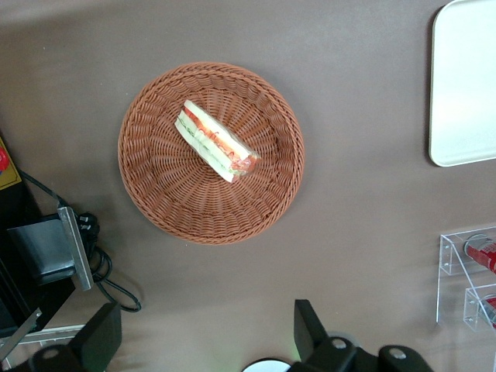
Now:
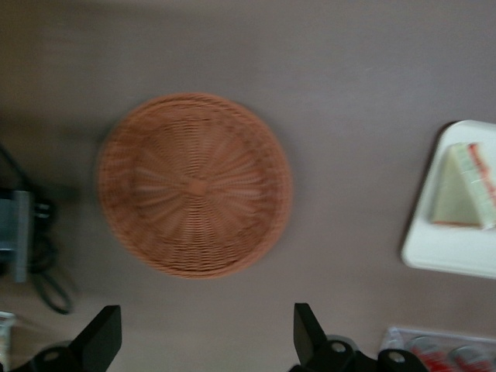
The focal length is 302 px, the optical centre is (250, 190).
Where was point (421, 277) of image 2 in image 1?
[457, 175]
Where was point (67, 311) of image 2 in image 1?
[136, 309]
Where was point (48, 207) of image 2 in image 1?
[87, 218]
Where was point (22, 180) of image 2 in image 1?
[59, 202]
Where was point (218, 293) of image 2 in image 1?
[265, 251]
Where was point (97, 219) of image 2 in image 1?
[134, 217]
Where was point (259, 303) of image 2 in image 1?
[306, 249]
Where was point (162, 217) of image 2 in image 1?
[191, 195]
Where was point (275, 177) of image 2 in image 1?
[281, 121]
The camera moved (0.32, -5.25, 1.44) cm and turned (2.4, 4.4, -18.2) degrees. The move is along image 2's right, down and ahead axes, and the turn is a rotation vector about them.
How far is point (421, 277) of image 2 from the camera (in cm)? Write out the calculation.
Match in image 1: (457, 175)
Lens distortion: small
Corrected for the turn = (457, 175) rotated by (-2.4, -4.4, 18.2) degrees = (418, 247)
Parallax in y = 247 - 277 = -30 px
Pixels from centre = 247 - 190 = 57 px
Depth = (focal length * move down - pixels from centre * move ahead) / parallax = (302 * (-5.25) - 57 * 1.44) / (-30) = (-1585.5 - 82.08) / (-30) = -1667.58 / (-30) = 55.6 cm
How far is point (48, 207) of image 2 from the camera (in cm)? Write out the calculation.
Match in image 1: (87, 218)
Lens distortion: small
Corrected for the turn = (87, 218) rotated by (-2.4, -4.4, 18.2) degrees = (53, 173)
Parallax in y = 173 - 207 = -34 px
Pixels from centre = 173 - 190 = -17 px
Depth = (focal length * move down - pixels from centre * move ahead) / parallax = (302 * (-5.25) - (-17) * 1.44) / (-34) = (-1585.5 - (-24.48)) / (-34) = -1561.02 / (-34) = 45.9 cm
